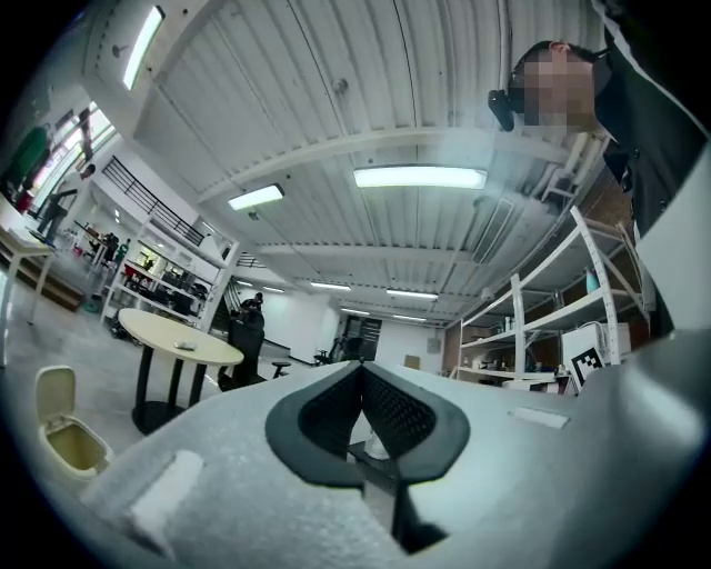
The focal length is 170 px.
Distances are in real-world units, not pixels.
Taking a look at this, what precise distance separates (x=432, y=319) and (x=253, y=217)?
578.4cm

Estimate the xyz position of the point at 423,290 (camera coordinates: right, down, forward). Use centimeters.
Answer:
(176.5, 28.5, 433.2)

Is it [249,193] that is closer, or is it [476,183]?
[476,183]

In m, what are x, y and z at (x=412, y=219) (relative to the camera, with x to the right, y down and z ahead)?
(0.780, -0.866, 2.262)

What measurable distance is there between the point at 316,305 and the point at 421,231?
431.2cm

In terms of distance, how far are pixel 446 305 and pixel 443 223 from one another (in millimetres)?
3432

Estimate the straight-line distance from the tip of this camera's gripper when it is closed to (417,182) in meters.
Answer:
1.630

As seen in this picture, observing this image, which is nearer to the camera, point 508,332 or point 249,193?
point 508,332

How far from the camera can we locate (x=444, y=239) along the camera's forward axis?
2.454 metres

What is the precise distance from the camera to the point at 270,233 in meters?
3.428

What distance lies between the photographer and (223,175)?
198.8 centimetres

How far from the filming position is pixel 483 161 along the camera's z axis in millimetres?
1215

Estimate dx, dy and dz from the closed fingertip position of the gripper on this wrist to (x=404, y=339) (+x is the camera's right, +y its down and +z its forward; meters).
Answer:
(1.735, 2.163, 5.820)

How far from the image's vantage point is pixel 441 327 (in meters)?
5.735

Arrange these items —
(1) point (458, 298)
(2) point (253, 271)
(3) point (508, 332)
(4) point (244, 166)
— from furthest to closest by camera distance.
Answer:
(2) point (253, 271) → (1) point (458, 298) → (4) point (244, 166) → (3) point (508, 332)

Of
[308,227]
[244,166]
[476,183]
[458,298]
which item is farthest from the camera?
[458,298]

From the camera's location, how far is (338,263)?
13.322ft

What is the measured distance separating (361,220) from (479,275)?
2.638 m

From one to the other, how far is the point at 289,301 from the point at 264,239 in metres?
2.736

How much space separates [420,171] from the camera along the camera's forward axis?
1236mm

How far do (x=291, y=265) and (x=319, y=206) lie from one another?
106.55 inches

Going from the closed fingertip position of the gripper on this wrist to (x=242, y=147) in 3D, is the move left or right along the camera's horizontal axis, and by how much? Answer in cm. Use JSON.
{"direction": "left", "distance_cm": 147.1}

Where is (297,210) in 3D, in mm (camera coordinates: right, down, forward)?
(-1011, -1156, 2592)

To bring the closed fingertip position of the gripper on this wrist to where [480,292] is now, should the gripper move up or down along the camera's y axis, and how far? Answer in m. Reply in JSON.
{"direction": "down", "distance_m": 0.270}

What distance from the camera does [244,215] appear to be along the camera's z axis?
9.567 feet

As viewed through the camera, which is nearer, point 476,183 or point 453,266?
point 476,183

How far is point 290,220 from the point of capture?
2869 mm
